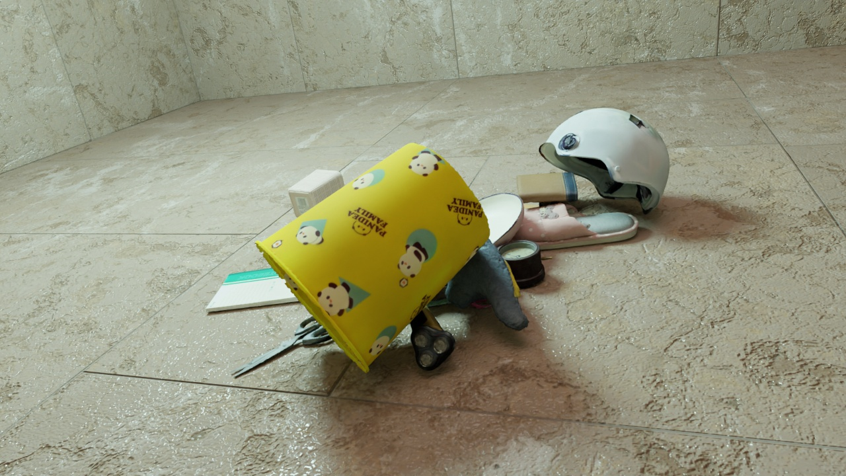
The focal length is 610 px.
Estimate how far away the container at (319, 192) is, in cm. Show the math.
Opposite edges: (292, 205), (340, 172)
Actual span across the view ≈ 14.0 cm
Span in pixels = √((340 - 292)² + (205 - 172)²) = 58 px
Distance from the camera = focal length · actual span / span in pixels = 610 · 14.0 / 58 = 147.2 cm
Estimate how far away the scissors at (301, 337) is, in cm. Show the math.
Opposite edges: (231, 374), (330, 337)
Actual span across the view ≈ 16.4 cm
Span in pixels = √((330 - 231)² + (374 - 337)²) = 106 px
Distance from the camera = focal length · actual span / span in pixels = 610 · 16.4 / 106 = 94.4 cm
